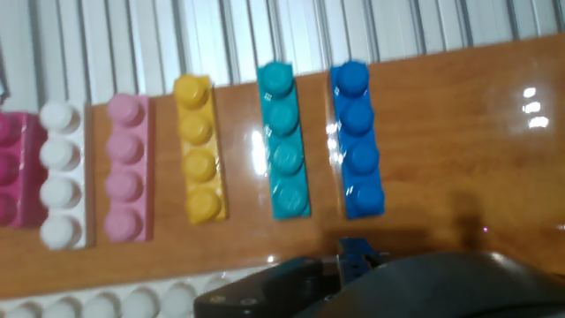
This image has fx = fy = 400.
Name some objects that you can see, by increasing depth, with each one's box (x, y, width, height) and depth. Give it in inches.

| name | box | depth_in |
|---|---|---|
| blue toy brick | [330, 62, 55, 156] | 12.4 |
| blue toy brick | [258, 62, 53, 157] | 12.5 |
| white toy brick | [0, 266, 269, 52] | 12.7 |
| light pink toy brick | [104, 94, 50, 148] | 13.0 |
| yellow toy brick | [174, 75, 53, 149] | 13.0 |
| light pink toy brick | [0, 112, 47, 116] | 13.1 |
| white toy brick | [40, 102, 54, 148] | 13.1 |

